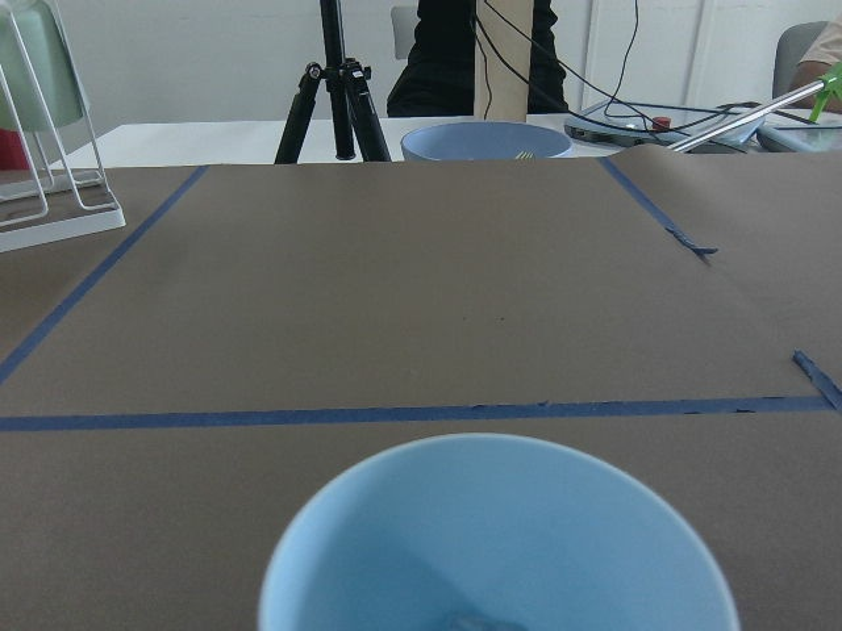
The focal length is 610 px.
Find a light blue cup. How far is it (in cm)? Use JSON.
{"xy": [524, 533], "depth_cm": 17.0}
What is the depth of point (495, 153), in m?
0.781
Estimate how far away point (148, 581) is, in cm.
20.5
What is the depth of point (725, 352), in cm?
31.6
